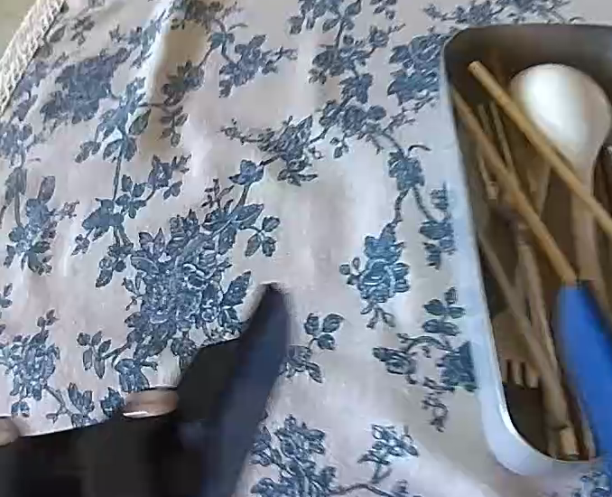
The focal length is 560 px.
Report the depth value at the spot at pixel (105,250). Reply in plain English. Its depth is about 28.2 cm.
Report the depth value at the spot at pixel (225,227). Reply in plain English. Its depth is about 28.0 cm.
Report the depth value at the spot at pixel (297,87). Reply in plain English. Its depth is about 31.9 cm.
